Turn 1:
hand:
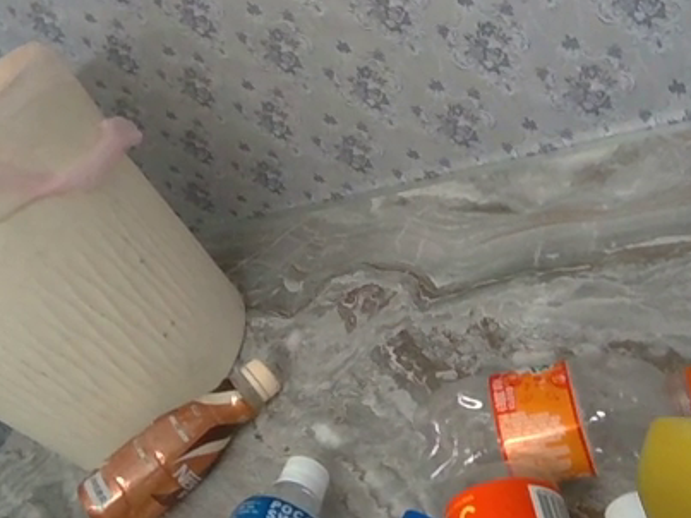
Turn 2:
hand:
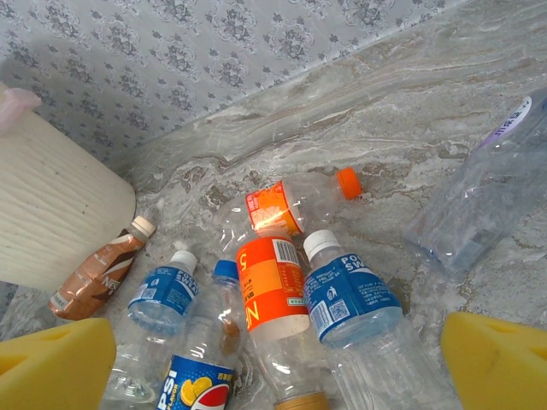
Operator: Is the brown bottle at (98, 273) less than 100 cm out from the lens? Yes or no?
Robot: Yes.
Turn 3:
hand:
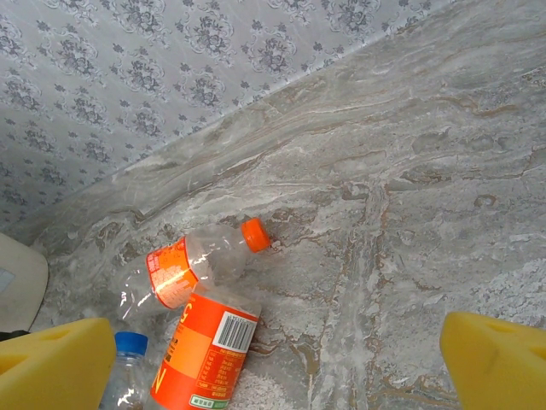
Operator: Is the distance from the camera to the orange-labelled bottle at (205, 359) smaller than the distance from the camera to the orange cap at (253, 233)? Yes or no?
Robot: Yes.
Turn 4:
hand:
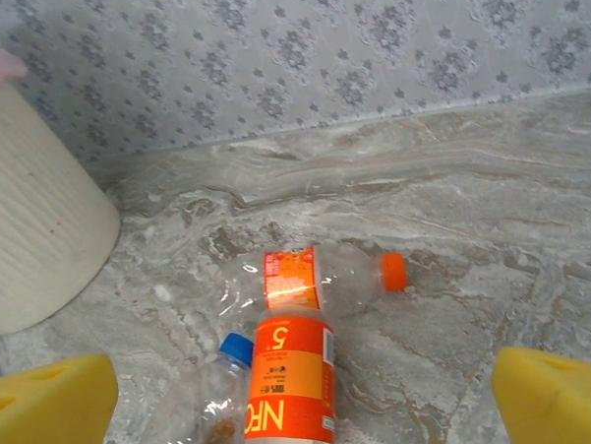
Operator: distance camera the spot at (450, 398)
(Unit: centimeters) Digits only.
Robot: 25.4
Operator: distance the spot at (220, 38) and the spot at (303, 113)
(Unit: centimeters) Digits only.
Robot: 14.3
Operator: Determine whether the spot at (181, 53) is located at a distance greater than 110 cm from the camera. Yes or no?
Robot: No.
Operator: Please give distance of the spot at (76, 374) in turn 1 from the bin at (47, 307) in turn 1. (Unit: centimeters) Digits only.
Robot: 6.0
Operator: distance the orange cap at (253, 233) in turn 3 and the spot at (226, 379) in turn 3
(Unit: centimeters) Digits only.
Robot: 12.1
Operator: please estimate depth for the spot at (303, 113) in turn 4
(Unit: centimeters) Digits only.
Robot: 54.0
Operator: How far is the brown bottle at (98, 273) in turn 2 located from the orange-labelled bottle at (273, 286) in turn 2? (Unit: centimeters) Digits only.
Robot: 28.9
